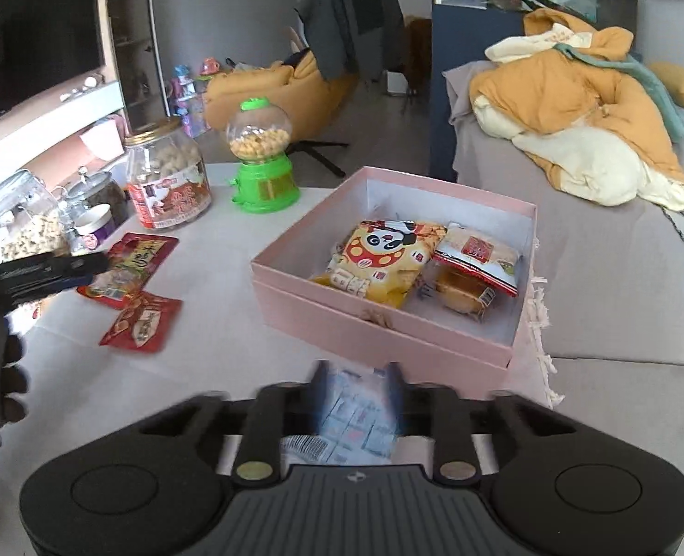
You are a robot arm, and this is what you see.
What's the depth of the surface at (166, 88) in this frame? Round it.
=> 7 feet
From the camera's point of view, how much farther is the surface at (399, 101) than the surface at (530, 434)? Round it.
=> 10 feet
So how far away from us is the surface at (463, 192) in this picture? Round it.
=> 1 foot
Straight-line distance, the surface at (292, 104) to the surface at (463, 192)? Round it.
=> 4 feet
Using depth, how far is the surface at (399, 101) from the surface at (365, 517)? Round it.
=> 12 feet
